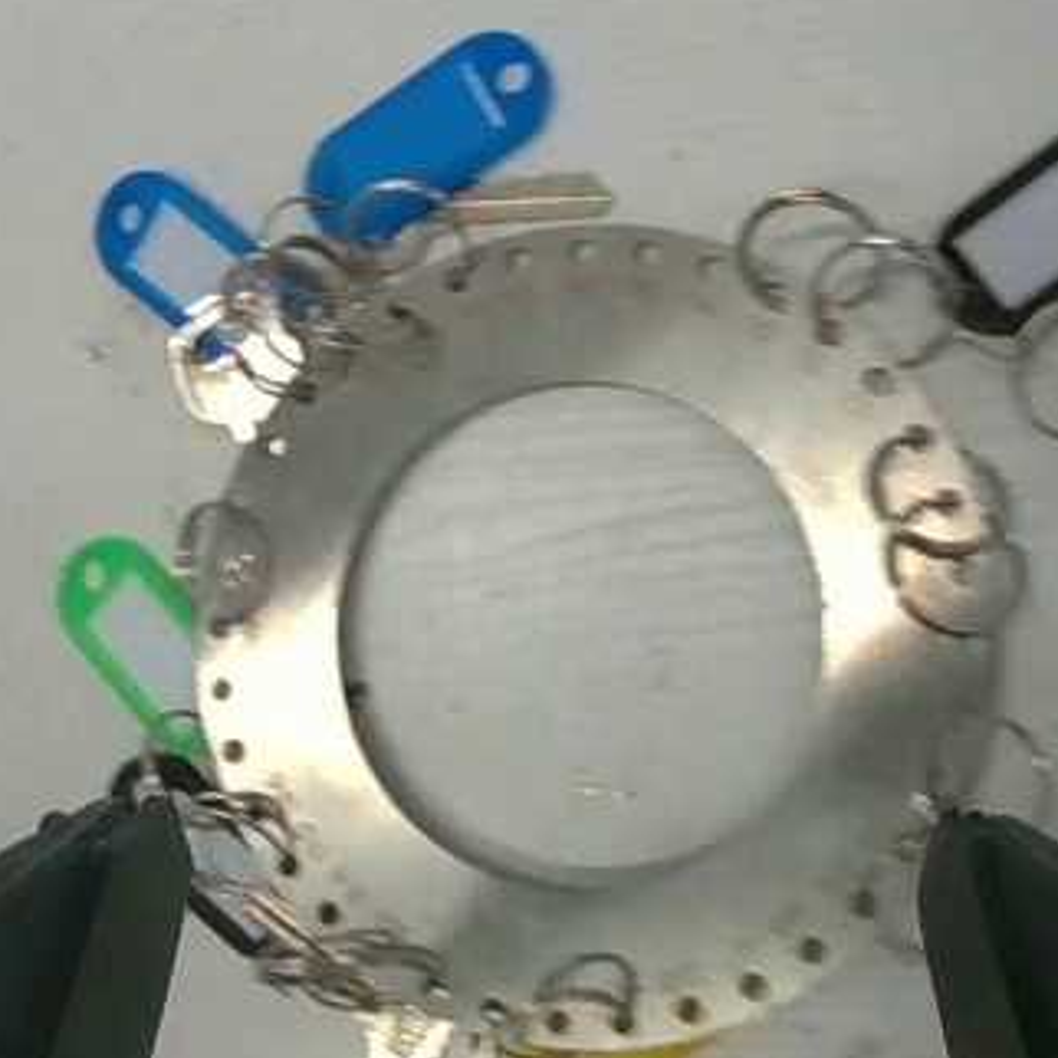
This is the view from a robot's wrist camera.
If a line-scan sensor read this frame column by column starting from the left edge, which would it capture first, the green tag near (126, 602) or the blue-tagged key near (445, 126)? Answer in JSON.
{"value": "the green tag"}
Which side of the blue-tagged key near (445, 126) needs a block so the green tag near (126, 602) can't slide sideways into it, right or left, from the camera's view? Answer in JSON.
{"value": "left"}
